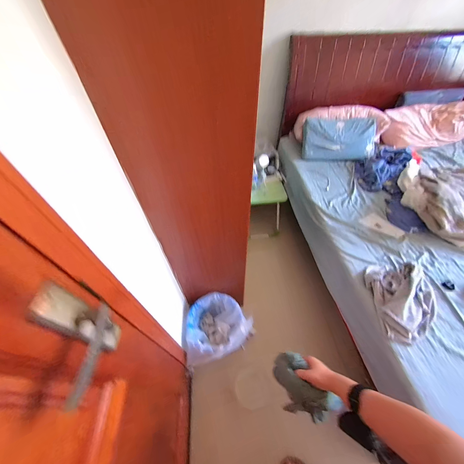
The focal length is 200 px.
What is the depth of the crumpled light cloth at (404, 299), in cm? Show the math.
Edge pixels: (376, 266), (411, 345)
Actual size ≈ 33.0 cm
Size in pixels = √((411 - 376)² + (345 - 266)²) = 86 px
Depth = focal length · actual size / size in pixels = 200 · 33.0 / 86 = 76.7 cm
